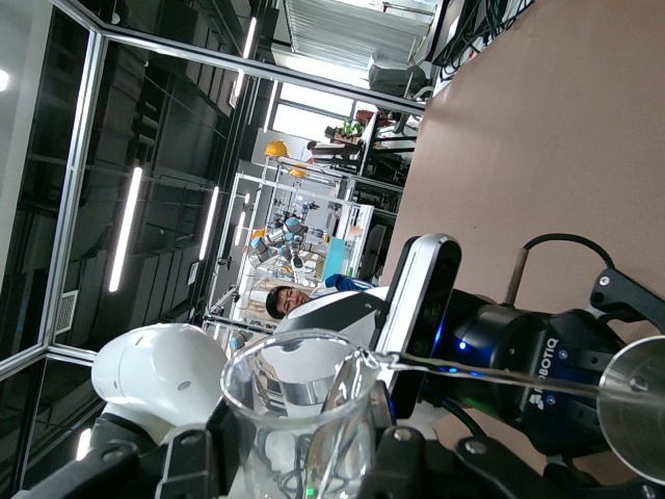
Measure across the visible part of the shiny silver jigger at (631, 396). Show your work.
Physical span ~ 4.0 cm
Opposite edges: (631, 344), (631, 468)
Span in the image = 468 - 344 = 124 px
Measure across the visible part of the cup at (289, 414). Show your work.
Physical span ~ 4.3 cm
Opposite edges: (236, 416), (368, 413)
Span in the image = sqrt((368 - 236)**2 + (416 - 413)**2) = 132 px
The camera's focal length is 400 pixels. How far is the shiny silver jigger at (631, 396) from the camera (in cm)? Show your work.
Distance from the camera = focal length * physical span / span in the image = 400 * 4.0 / 124 = 12.9 cm
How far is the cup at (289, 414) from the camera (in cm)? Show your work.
Distance from the camera = focal length * physical span / span in the image = 400 * 4.3 / 132 = 13.0 cm
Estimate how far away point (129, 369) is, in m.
0.445
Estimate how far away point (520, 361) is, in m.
0.229
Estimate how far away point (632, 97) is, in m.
0.386
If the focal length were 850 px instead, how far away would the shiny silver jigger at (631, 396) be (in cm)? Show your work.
Distance from the camera = focal length * physical span / span in the image = 850 * 4.0 / 124 = 27.4 cm
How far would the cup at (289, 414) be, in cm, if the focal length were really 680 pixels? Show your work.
Distance from the camera = focal length * physical span / span in the image = 680 * 4.3 / 132 = 22.2 cm
